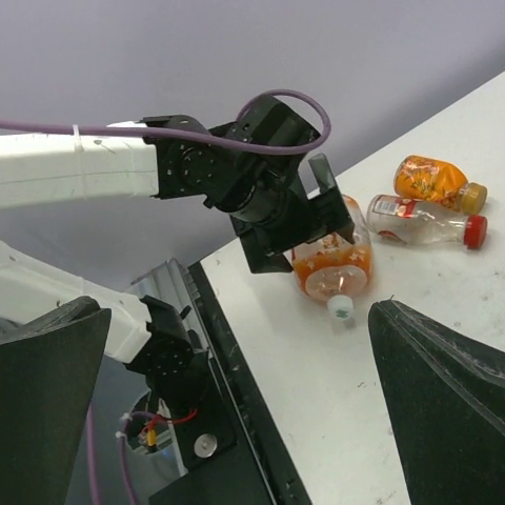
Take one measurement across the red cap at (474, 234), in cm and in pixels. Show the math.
Physical size: about 4.2 cm
Endpoints: (471, 249), (479, 216)
Size in the image = sqrt((479 - 471)^2 + (249 - 216)^2) = 34 px
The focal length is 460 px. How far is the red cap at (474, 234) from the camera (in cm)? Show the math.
Depth = focal length * physical size / size in the image = 460 * 4.2 / 34 = 56.8 cm
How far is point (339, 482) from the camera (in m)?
0.460
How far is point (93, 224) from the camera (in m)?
0.744
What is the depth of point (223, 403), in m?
0.570
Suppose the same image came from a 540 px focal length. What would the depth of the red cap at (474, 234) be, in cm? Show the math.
Depth = focal length * physical size / size in the image = 540 * 4.2 / 34 = 66.7 cm
